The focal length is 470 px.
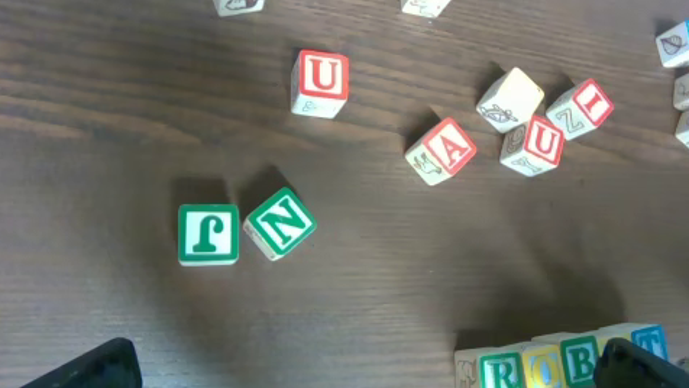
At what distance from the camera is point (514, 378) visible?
0.933 feet

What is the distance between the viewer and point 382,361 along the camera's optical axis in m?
0.293

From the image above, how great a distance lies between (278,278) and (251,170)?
0.069 m

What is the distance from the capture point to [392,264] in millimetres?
309

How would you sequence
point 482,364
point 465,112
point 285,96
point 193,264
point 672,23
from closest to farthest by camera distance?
point 193,264 → point 482,364 → point 285,96 → point 465,112 → point 672,23

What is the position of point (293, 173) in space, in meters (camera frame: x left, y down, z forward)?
(0.032, -0.013, 0.302)

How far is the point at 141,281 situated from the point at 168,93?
113 millimetres

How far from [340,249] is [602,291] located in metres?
0.213

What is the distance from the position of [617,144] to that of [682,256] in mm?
111

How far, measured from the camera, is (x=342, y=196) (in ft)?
1.013

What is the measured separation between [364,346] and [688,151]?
1.153 ft

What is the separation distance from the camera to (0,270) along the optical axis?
0.247 metres

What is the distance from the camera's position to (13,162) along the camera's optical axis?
25.9cm

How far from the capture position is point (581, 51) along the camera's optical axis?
39.9cm

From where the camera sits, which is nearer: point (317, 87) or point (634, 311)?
point (317, 87)

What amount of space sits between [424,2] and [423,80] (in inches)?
2.19

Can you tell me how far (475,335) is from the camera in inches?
12.40

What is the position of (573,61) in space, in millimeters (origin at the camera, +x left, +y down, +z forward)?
(-196, -113, 394)

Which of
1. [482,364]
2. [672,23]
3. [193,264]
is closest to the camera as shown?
[193,264]

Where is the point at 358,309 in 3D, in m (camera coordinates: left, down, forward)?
(-0.009, 0.073, 0.296)

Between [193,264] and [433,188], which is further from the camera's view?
[433,188]

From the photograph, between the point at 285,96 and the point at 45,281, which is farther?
the point at 285,96

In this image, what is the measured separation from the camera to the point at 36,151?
264 millimetres
